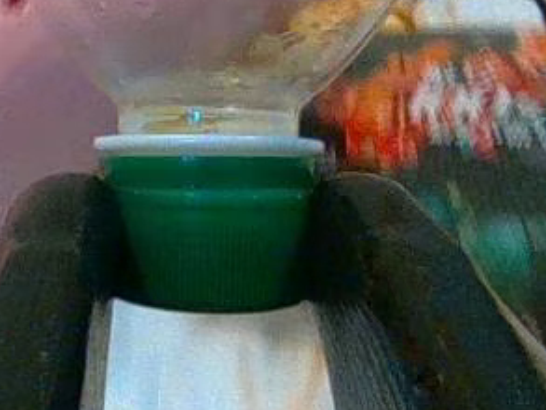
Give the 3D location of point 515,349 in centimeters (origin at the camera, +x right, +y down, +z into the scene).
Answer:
(2.0, 1.2, 6.9)

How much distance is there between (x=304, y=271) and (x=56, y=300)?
0.132ft

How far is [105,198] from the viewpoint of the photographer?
0.095m

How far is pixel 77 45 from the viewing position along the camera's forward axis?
0.340 ft

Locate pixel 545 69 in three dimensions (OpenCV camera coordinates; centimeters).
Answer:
(12.0, -6.1, 35.9)

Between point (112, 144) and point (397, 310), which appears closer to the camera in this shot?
point (397, 310)

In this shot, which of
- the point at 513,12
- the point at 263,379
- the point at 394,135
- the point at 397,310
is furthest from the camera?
the point at 513,12

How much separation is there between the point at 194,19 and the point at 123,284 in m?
0.035

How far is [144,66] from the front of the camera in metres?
0.100

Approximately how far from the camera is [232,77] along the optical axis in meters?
0.101

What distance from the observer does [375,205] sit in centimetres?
9.1

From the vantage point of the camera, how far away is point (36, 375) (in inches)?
2.34

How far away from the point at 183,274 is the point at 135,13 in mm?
35

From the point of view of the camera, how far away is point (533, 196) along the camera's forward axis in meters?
0.298

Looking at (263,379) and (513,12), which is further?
(513,12)

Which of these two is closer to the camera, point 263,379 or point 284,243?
point 284,243

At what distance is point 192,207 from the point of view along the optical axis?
0.300 ft

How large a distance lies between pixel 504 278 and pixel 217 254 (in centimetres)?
19.6

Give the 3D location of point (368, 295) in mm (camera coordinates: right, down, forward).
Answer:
(9, 9, 77)

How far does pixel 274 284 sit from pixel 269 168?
14mm

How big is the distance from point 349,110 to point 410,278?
30.0 cm

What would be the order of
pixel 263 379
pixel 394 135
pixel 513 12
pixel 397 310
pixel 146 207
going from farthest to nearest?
pixel 513 12 > pixel 394 135 > pixel 263 379 > pixel 146 207 > pixel 397 310

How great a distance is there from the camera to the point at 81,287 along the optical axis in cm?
7.2
